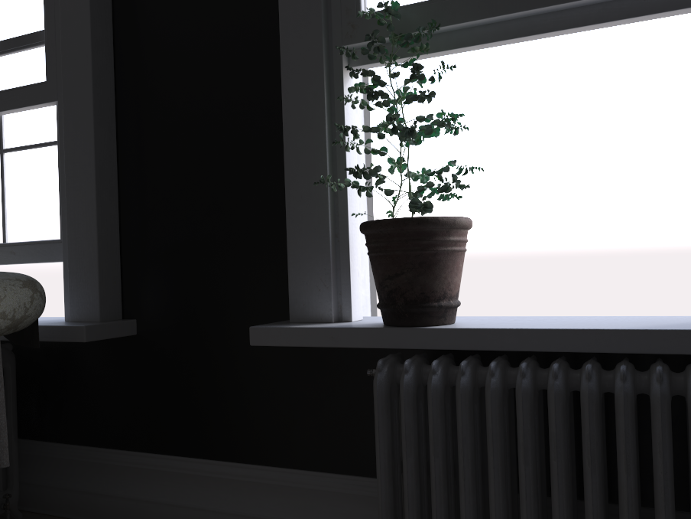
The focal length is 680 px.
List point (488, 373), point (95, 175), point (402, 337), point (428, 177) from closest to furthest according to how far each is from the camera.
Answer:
point (488, 373), point (402, 337), point (428, 177), point (95, 175)

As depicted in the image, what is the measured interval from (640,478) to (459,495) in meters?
0.56

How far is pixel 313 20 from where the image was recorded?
8.04ft

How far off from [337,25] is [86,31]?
1193 mm

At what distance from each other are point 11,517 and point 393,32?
9.04ft

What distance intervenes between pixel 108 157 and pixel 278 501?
1630 mm

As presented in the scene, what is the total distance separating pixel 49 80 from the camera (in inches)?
120

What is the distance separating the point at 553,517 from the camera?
188cm

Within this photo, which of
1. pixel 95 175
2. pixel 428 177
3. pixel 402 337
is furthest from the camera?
pixel 95 175

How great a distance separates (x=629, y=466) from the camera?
1.78 metres

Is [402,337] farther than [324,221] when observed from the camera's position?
No

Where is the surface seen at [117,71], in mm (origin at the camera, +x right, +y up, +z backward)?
(-1020, 839, -3023)

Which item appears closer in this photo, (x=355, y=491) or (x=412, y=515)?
(x=412, y=515)

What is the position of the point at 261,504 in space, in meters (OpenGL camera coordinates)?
(-0.34, -0.97, -2.69)

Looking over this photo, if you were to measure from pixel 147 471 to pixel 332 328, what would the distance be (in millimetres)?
1273

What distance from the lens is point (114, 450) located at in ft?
9.95

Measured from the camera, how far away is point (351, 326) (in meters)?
2.25

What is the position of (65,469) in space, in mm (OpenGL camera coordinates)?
(-1305, -978, -3139)

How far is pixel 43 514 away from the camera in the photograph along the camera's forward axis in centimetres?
317

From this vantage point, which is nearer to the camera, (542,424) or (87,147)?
(542,424)

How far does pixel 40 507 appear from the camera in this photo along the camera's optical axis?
10.4 ft

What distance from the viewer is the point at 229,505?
275 cm

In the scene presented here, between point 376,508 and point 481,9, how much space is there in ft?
5.83
